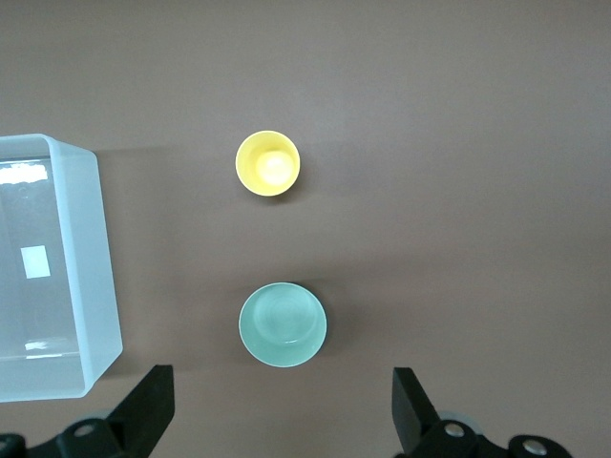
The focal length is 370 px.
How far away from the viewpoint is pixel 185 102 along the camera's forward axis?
51.2 cm

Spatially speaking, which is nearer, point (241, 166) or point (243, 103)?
point (241, 166)

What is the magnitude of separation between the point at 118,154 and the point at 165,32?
0.18 metres

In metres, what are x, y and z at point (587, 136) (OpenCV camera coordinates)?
(0.388, -0.134, 0.509)

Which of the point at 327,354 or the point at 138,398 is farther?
the point at 327,354

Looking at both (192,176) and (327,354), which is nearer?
(192,176)

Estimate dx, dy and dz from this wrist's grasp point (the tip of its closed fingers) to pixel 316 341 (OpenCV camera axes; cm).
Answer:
(2.2, 9.5, 37.5)

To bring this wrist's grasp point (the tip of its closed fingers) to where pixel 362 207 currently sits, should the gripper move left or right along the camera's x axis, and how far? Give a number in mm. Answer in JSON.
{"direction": "right", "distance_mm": 87}

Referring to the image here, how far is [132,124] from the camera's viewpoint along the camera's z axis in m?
0.52

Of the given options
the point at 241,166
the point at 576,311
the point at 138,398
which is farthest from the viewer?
the point at 576,311

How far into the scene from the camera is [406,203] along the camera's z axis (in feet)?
1.73

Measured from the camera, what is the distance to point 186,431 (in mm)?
591

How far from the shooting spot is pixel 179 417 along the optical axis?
1.925 feet

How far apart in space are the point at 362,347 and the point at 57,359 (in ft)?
1.54

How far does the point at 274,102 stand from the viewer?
0.51 metres

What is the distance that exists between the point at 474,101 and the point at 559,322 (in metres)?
0.35

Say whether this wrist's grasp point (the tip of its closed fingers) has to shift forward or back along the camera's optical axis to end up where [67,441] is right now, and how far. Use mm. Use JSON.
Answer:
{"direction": "back", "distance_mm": 66}

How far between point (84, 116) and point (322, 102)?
0.34 meters

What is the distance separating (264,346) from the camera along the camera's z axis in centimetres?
55.2

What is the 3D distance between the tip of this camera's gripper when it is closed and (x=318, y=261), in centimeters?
38.1

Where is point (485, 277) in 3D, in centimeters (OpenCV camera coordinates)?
(26.0, 6.5, 54.2)

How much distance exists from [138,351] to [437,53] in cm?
61.5

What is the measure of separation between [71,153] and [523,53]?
23.97 inches

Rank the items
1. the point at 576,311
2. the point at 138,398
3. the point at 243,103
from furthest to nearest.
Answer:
1. the point at 576,311
2. the point at 243,103
3. the point at 138,398

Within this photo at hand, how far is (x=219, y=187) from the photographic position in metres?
0.53

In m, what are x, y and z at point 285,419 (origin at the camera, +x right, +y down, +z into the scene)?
(-0.036, 0.296, 0.584)

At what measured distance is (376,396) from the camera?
0.57 m
